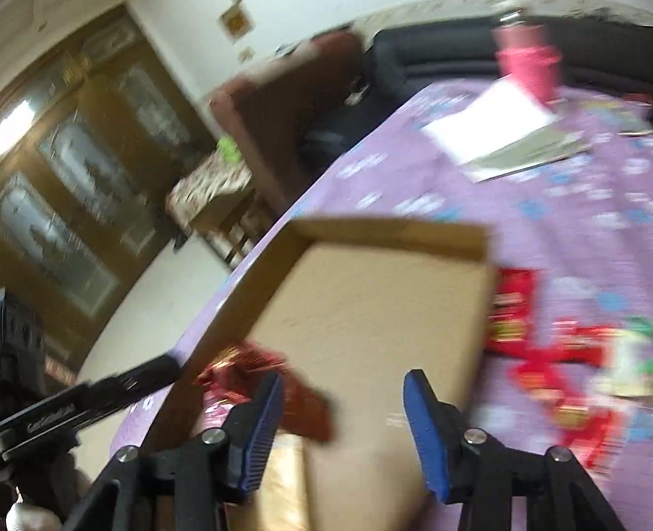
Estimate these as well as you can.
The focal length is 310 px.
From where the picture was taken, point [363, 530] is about 13 centimeters away.
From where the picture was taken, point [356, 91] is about 139 centimeters away.
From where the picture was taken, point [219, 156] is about 243 centimeters away.
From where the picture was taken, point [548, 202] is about 23 centimeters away.
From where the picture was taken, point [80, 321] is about 227 centimeters away.
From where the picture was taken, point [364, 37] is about 141 centimeters away.
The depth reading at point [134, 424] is 26 centimeters.
